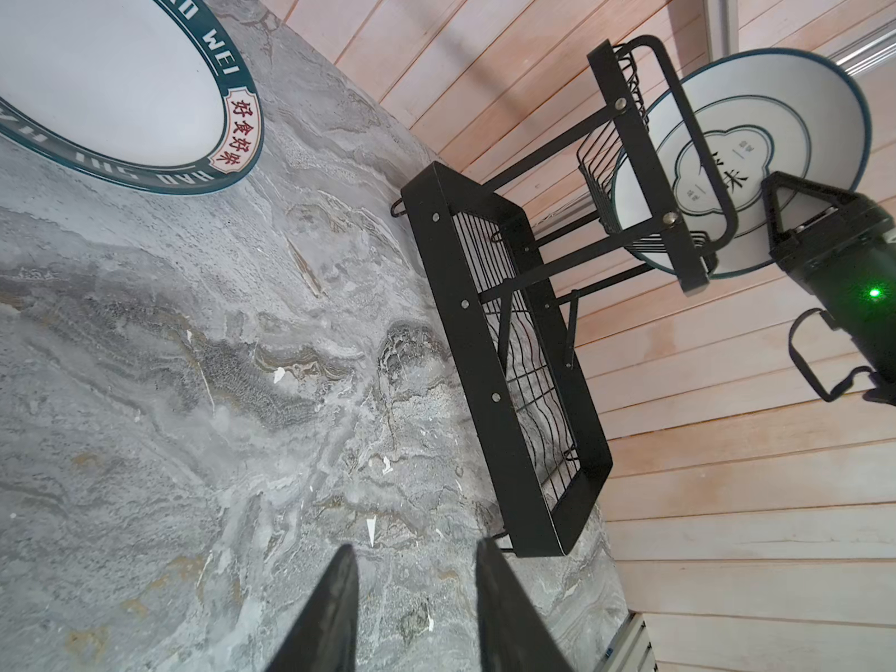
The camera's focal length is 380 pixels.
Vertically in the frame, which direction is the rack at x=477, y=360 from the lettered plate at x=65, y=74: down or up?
down
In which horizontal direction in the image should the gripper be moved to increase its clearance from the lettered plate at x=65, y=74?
right
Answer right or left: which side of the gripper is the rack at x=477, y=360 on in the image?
right
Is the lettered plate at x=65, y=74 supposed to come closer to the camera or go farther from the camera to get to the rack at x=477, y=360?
farther
